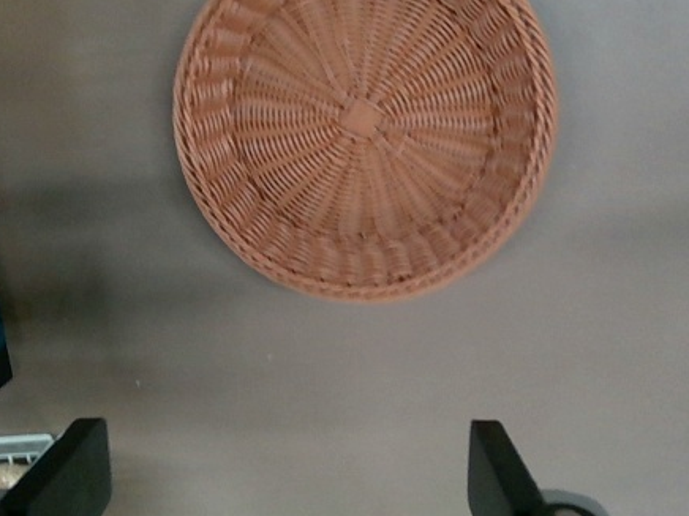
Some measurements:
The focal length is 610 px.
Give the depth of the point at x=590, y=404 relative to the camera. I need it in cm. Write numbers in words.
sixty centimetres

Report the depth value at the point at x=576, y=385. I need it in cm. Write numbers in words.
sixty centimetres

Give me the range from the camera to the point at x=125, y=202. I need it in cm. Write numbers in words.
fifty-five centimetres

